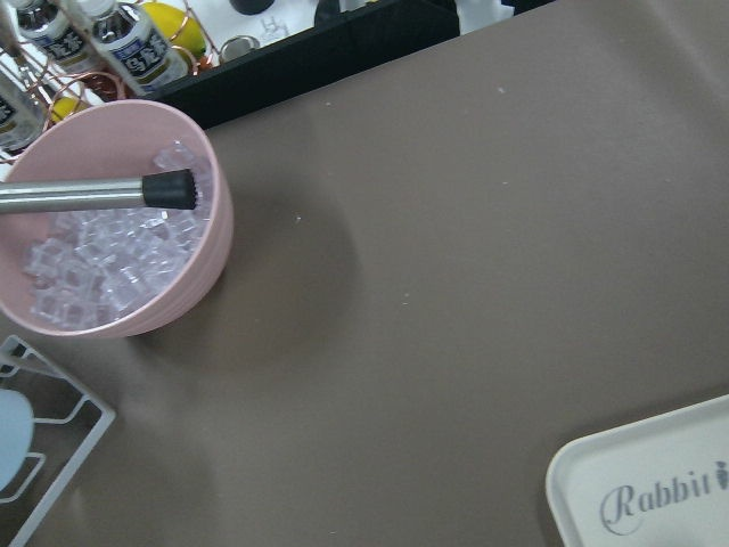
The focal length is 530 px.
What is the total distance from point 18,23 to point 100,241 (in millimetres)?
229

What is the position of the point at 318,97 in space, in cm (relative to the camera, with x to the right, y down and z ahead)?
(-4.5, -17.3, 51.3)

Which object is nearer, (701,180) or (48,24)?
(701,180)

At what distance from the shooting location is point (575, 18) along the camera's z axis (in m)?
0.487

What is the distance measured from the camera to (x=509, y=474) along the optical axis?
0.363 meters

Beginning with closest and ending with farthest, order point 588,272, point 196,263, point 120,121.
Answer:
point 196,263 → point 588,272 → point 120,121

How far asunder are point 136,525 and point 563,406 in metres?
0.328

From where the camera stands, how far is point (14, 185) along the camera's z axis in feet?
1.319

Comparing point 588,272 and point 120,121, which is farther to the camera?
point 120,121

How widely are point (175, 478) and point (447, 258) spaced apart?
272 millimetres

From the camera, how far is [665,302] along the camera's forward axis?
38.3 cm

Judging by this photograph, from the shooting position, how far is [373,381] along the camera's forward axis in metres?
0.404

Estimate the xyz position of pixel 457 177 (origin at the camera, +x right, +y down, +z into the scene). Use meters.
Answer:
(0.079, -0.085, 0.452)

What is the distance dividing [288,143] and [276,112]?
0.041 metres

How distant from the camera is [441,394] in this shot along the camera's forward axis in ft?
1.281

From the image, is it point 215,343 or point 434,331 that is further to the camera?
point 215,343

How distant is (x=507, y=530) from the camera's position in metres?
0.351

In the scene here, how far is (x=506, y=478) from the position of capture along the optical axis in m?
0.362

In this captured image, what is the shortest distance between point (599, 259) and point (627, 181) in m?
0.071

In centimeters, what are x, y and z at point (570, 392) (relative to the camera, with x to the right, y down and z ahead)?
(14.5, 8.2, 37.4)

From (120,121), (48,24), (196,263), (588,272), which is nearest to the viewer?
(196,263)

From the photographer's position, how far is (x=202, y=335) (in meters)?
0.445

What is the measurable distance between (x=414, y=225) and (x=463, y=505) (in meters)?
0.217
